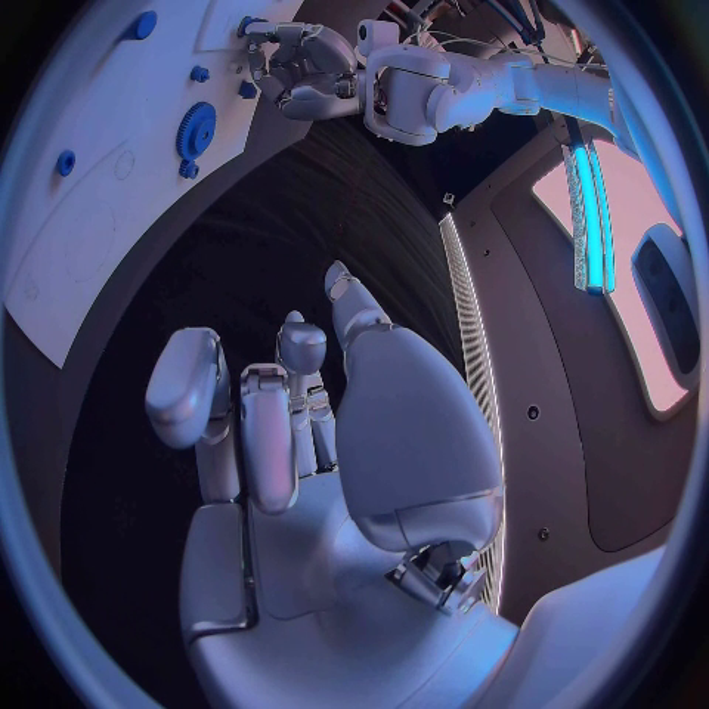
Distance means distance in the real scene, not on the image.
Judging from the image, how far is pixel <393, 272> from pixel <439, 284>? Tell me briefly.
The Euclidean distance from pixel <393, 272> to pixel <439, 284> measures 2.3 feet.
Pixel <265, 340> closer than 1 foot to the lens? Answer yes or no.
no
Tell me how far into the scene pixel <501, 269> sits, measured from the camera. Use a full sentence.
The estimated depth of pixel <501, 269> from the camera is 5.0 feet.
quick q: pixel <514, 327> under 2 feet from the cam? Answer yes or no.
no
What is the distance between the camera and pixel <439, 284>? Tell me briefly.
Measured from the camera, pixel <439, 284> is 5.7 feet away.
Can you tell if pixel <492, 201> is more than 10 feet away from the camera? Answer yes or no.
no
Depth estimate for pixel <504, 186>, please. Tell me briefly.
The distance from the camera to pixel <504, 186> is 5.5 feet.
